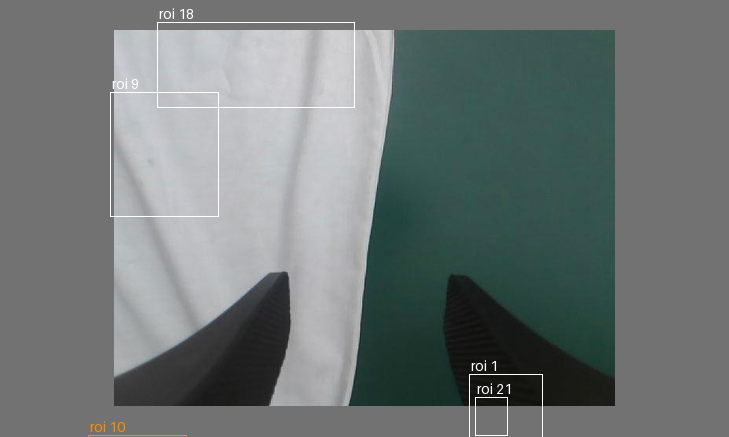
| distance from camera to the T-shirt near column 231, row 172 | 25.3 centimeters |
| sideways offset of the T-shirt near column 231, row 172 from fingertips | left: 8.7 centimeters |
